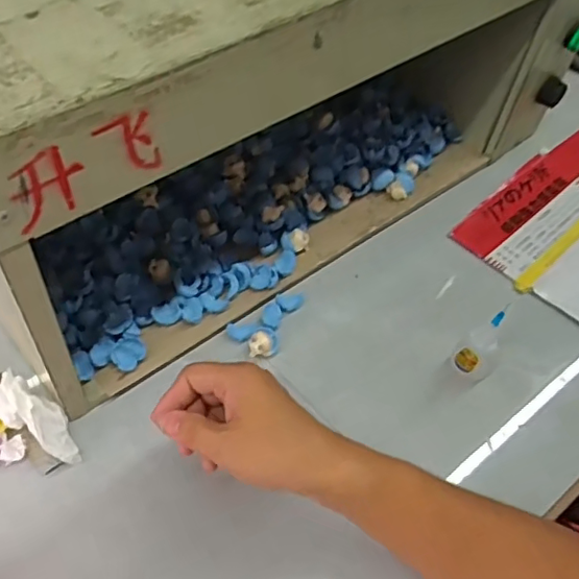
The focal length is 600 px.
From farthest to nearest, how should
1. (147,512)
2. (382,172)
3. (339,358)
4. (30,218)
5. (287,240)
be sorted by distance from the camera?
(382,172) → (287,240) → (339,358) → (147,512) → (30,218)

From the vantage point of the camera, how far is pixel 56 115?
1.058 feet

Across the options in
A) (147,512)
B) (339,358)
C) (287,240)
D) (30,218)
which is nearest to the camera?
(30,218)

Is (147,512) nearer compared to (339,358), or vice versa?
(147,512)

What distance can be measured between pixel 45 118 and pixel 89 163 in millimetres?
40

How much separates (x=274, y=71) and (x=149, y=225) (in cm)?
25.8

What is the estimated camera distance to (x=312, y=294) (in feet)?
2.008

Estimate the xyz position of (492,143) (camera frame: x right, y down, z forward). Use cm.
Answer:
(23.3, -16.4, 74.2)

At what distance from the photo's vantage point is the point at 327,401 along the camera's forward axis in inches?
21.17

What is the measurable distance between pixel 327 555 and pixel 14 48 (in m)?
0.407

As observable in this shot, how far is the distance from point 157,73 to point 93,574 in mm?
347

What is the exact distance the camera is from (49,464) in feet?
1.538

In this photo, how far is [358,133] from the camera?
728mm

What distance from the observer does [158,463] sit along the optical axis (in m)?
0.499

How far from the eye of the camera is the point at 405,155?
71.0 cm

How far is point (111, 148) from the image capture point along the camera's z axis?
359 mm

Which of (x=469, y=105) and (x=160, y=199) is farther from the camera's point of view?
(x=469, y=105)

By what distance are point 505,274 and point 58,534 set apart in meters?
0.501

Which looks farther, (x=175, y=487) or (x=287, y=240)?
(x=287, y=240)

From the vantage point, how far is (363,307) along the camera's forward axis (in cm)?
61.3

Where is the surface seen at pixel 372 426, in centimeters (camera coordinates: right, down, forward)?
(7.2, 12.2, 52.1)

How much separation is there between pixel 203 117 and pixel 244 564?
0.332 m

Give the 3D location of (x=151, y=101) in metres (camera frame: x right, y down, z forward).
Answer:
(-0.081, -0.106, 0.359)
